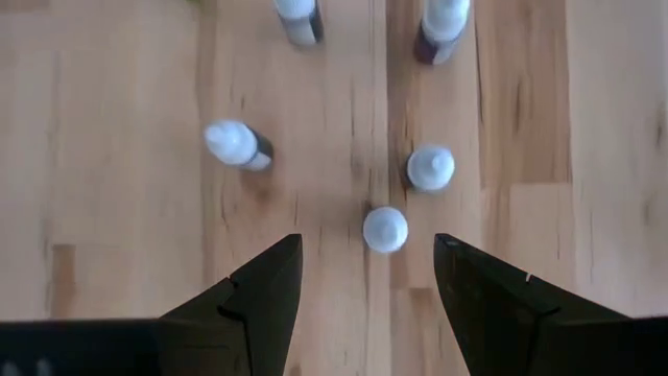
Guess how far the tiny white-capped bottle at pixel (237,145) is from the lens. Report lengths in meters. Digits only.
0.131
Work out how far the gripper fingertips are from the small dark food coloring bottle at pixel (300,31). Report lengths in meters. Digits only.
0.105
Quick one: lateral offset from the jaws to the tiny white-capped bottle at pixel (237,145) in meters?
0.049 left
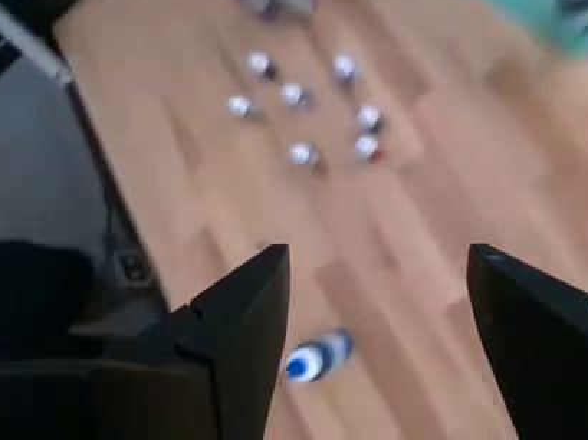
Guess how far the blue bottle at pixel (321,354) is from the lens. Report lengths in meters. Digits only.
0.403
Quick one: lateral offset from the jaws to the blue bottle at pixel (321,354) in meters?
0.023 left
